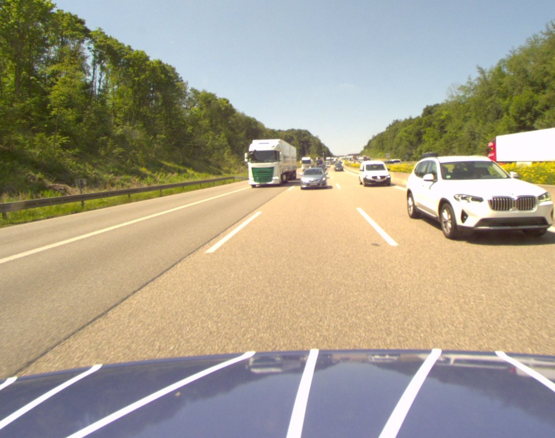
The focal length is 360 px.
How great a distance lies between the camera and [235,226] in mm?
10651

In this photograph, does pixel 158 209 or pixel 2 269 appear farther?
pixel 158 209

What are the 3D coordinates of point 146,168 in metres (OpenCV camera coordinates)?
(-20.16, -8.26, 58.82)

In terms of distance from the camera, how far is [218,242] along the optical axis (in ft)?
28.4

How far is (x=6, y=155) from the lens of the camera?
1496 inches

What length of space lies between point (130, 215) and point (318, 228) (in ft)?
29.0

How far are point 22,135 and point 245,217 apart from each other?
4890 centimetres

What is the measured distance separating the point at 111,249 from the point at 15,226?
7.03 m

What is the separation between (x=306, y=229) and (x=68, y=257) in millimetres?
5273

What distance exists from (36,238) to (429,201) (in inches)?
410

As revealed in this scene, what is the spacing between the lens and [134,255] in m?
7.88

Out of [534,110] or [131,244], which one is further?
[534,110]

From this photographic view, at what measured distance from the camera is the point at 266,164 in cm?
2857

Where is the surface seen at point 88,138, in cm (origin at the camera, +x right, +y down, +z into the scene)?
(-2897, -1285, 5834)

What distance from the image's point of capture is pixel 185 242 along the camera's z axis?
886 cm

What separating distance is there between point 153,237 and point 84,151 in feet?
159

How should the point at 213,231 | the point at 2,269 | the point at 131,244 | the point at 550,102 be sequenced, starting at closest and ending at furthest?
1. the point at 2,269
2. the point at 131,244
3. the point at 213,231
4. the point at 550,102

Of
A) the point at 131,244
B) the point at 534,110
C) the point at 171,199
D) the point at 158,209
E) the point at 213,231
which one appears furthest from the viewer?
the point at 534,110

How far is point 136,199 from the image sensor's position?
70.1 feet

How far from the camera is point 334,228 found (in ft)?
31.4

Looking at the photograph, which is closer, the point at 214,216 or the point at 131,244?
the point at 131,244

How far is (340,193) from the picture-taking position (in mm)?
20077

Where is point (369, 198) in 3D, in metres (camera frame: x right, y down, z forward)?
(4.37, -0.99, 16.64)
